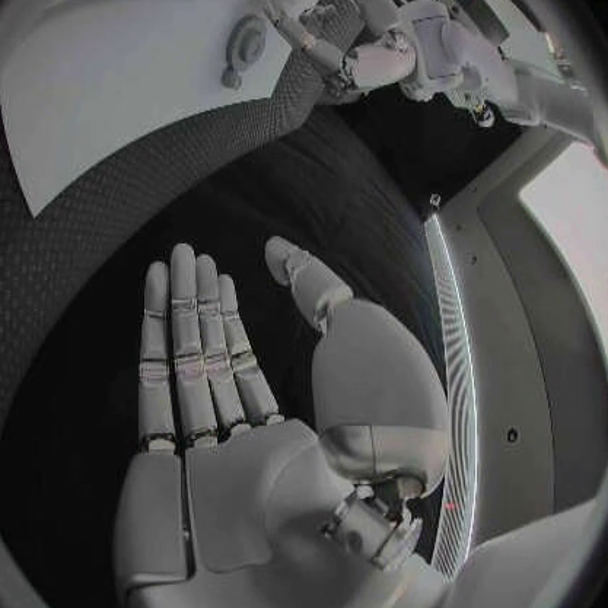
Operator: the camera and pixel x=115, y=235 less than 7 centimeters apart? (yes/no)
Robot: No.
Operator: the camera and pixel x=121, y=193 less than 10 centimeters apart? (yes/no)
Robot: No.
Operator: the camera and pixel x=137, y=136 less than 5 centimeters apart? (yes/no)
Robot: No.
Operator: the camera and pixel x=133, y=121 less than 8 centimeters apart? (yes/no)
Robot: No.
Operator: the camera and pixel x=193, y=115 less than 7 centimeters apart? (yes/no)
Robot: No.
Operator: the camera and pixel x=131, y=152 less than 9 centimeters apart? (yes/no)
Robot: No.
